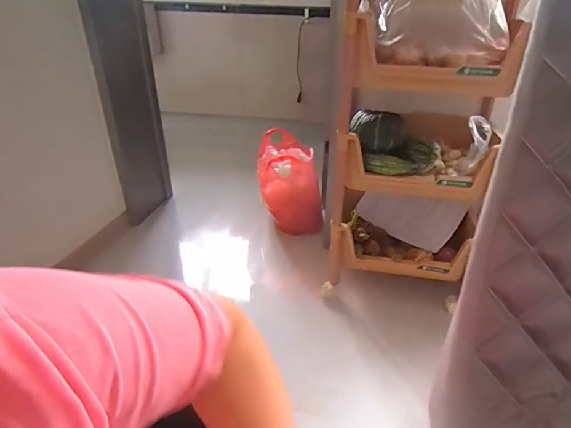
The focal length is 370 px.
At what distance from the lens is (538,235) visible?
8.22 inches

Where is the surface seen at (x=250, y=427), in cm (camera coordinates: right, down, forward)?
(-2.8, 17.2, 30.3)

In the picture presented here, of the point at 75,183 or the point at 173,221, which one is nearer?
the point at 75,183

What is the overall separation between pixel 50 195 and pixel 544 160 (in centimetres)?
119.1

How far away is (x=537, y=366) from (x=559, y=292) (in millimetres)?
52

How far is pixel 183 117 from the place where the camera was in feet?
8.330

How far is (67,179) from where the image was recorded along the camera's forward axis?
1.056m

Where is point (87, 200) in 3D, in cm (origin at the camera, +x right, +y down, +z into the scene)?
(-59.1, -4.2, 117.0)

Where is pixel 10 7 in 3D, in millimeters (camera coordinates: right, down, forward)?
(-341, -259, 493)

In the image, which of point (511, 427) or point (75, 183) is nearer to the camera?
point (511, 427)

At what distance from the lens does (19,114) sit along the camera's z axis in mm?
785

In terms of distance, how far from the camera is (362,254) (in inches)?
40.31

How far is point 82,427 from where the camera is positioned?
17.7cm

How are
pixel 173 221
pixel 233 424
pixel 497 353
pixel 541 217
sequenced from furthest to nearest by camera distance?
pixel 173 221 → pixel 233 424 → pixel 497 353 → pixel 541 217

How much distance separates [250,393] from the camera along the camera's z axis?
31.2 centimetres

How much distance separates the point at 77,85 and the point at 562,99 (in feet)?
2.675

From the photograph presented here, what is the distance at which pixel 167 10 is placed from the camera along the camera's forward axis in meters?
2.505

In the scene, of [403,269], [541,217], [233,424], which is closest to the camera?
[541,217]

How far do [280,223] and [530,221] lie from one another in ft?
4.262

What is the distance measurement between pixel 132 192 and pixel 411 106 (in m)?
0.950

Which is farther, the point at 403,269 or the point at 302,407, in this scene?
the point at 403,269

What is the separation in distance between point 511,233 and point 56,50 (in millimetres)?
699

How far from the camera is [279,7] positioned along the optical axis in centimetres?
219.2
